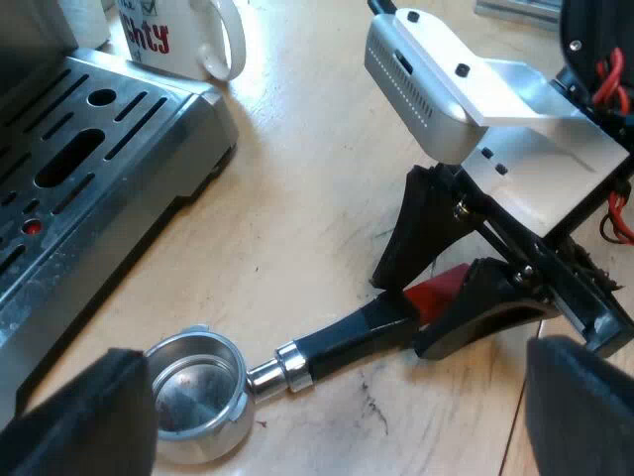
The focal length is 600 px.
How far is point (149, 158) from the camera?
374 millimetres

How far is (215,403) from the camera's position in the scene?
307 mm

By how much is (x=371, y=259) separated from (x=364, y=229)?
2.6cm

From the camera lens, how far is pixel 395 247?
13.07 inches

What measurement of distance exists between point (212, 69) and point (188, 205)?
0.455 feet

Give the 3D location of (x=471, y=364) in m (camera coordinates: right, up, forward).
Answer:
(0.084, -0.064, 0.348)

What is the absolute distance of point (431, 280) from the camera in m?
0.356

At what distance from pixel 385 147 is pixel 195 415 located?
25.4 cm

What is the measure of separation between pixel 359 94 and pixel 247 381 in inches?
11.17

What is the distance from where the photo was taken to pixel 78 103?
40.4cm

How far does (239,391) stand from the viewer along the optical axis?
29.6 centimetres

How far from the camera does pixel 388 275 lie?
0.344m

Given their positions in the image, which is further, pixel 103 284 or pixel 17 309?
pixel 103 284

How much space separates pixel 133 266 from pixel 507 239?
238mm

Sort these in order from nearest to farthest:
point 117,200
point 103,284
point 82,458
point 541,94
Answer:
point 82,458
point 541,94
point 117,200
point 103,284

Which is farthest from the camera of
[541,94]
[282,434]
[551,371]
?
[282,434]

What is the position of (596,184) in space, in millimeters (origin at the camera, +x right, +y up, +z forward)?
(112, 28, 251)

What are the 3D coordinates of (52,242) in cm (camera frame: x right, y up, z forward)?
(-14.9, 0.6, 33.1)

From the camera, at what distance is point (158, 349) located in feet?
0.987

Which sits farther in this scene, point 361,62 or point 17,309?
point 361,62

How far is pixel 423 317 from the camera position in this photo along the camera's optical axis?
1.109ft

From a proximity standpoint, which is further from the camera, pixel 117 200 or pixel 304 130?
pixel 304 130

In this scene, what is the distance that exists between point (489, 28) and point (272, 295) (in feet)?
1.169
